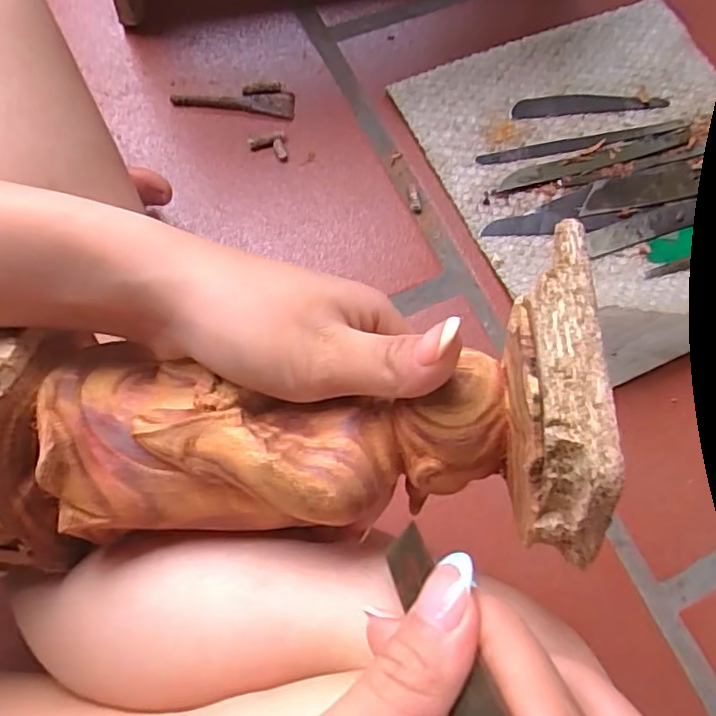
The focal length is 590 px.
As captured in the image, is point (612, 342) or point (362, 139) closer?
point (612, 342)

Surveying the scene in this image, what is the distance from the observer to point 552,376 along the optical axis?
0.164 m

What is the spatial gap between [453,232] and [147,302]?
31.5cm

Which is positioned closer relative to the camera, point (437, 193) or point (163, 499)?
point (163, 499)

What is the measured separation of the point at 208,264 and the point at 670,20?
58.4cm

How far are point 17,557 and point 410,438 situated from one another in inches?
5.77

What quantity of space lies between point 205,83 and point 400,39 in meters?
0.187

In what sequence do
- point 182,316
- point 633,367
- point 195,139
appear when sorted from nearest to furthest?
point 182,316 < point 633,367 < point 195,139

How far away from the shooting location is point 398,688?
129mm

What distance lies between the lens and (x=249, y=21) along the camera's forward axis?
20.66 inches

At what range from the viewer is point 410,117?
1.624 ft

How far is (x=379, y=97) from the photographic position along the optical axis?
0.513 meters

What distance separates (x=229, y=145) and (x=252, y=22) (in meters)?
0.142

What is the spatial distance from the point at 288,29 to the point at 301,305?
0.436 metres

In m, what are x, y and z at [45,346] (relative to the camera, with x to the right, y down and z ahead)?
(-0.113, -0.004, 0.213)

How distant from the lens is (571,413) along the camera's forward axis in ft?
0.519

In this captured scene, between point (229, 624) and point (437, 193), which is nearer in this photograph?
point (229, 624)

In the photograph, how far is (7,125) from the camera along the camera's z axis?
0.296 m

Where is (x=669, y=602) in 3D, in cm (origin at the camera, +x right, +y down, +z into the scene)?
(19.7, 15.5, 37.2)

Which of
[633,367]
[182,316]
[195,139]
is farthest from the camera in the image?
[195,139]

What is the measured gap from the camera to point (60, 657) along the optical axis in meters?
0.220

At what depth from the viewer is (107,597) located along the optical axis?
0.696 ft

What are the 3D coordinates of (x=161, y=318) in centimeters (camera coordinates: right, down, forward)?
(-6.5, -1.3, 19.4)
